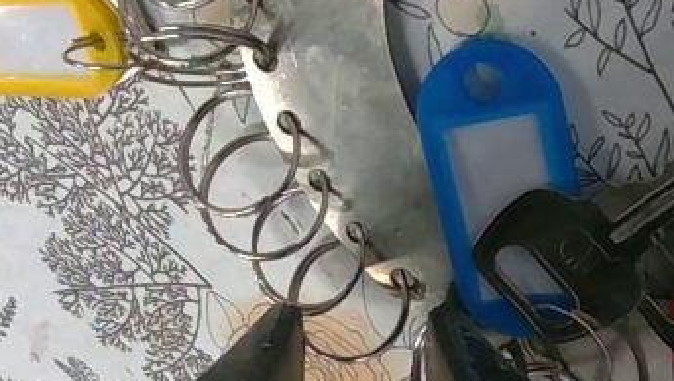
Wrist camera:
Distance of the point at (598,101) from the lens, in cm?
12.3 cm.
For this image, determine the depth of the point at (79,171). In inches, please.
7.1 in.
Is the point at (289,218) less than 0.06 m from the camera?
No.
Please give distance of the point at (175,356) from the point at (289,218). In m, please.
0.056 m.
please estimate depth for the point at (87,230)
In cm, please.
18.7 cm.
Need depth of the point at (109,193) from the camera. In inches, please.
7.0 in.
